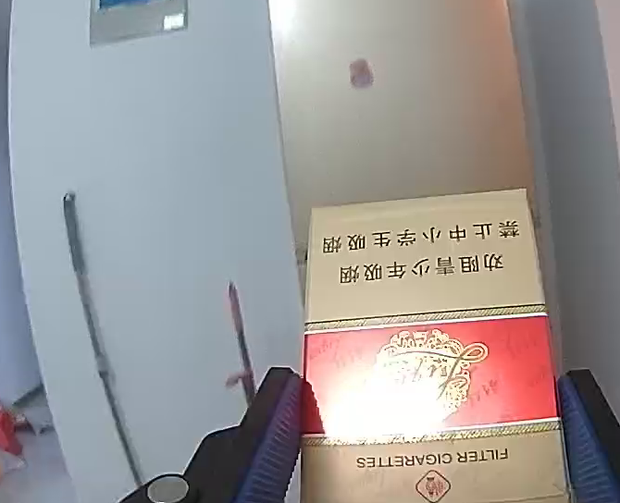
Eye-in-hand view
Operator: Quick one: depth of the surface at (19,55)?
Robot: Somewhere near 165cm.
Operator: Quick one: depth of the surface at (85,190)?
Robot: Somewhere near 168cm.
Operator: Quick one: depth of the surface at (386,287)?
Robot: Somewhere near 13cm.
